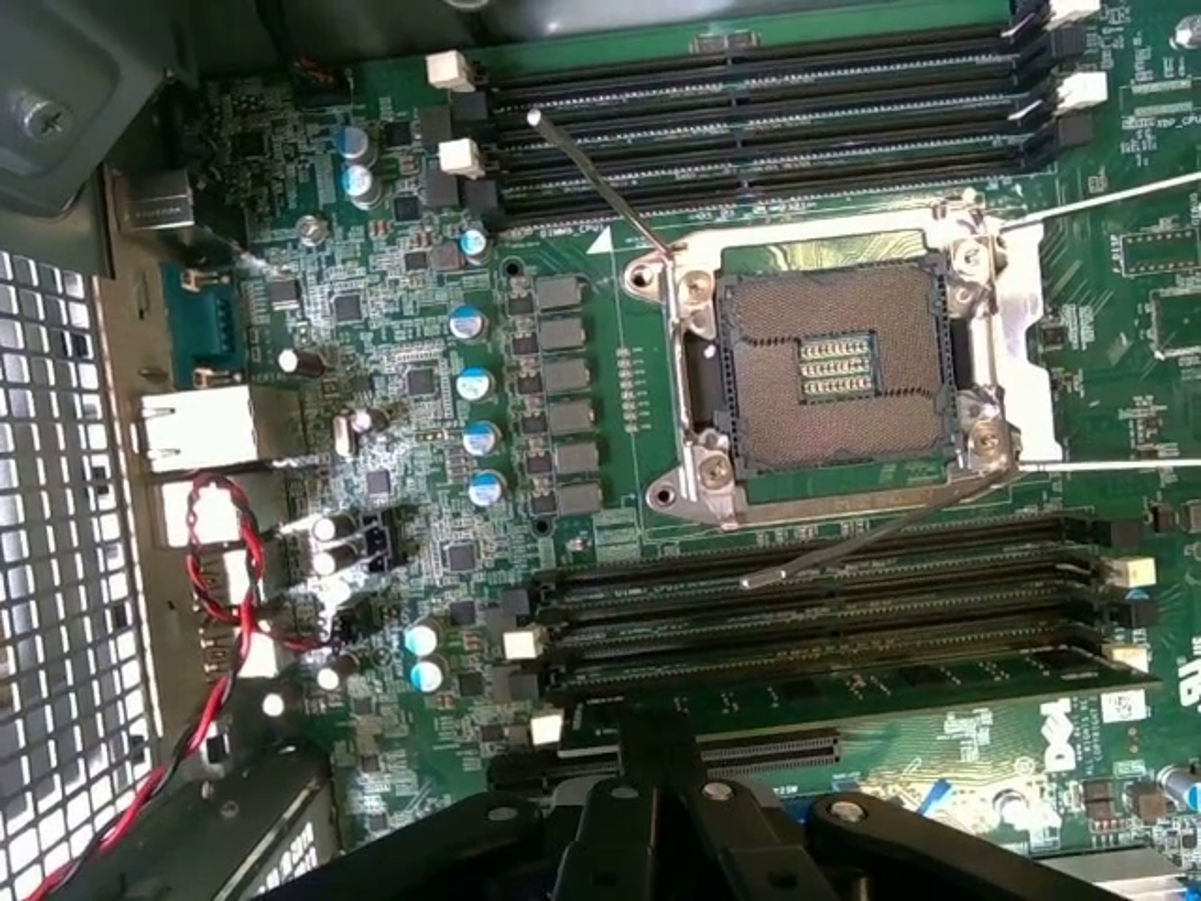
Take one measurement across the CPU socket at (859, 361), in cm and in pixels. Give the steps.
Actual size ~ 8.6 cm
Edge pixels: (672, 383), (1023, 343)
Size in pixels = sqrt((1023 - 672)**2 + (383 - 343)**2) = 353 px
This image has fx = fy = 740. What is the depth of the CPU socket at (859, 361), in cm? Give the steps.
Distance from the camera = focal length * actual size / size in pixels = 740 * 8.6 / 353 = 18.0 cm
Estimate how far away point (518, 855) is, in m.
0.093
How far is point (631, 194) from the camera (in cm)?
18.5
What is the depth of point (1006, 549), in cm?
19.0
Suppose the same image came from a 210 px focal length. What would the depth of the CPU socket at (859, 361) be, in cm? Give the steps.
Distance from the camera = focal length * actual size / size in pixels = 210 * 8.6 / 353 = 5.1 cm
